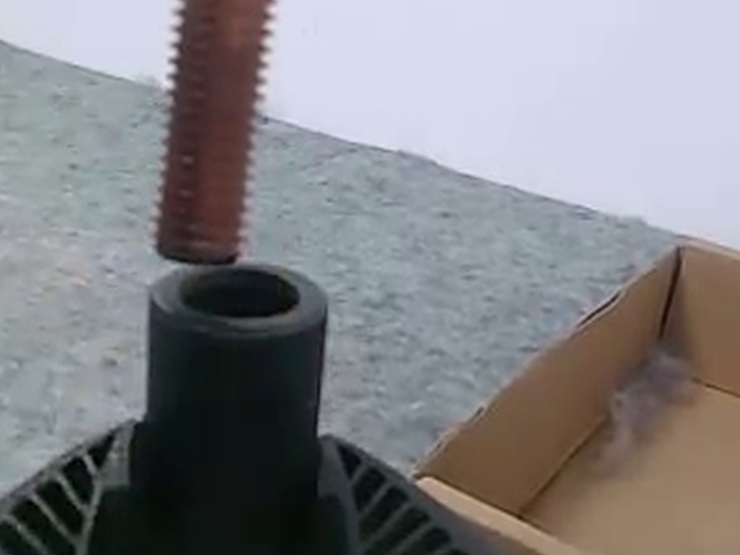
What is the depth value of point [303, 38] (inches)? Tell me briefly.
From the viewpoint of this photo, point [303, 38] is 21.1 inches away.
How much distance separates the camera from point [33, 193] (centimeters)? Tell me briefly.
Along the camera's viewing axis, point [33, 193] is 44.3 centimeters out.
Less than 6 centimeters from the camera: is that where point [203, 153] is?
No.
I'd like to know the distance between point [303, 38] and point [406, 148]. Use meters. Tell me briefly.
The distance of point [303, 38] from point [406, 148] is about 0.074 meters.
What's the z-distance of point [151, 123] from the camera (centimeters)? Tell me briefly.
The depth of point [151, 123] is 53.7 centimeters.
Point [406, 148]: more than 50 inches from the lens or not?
No.
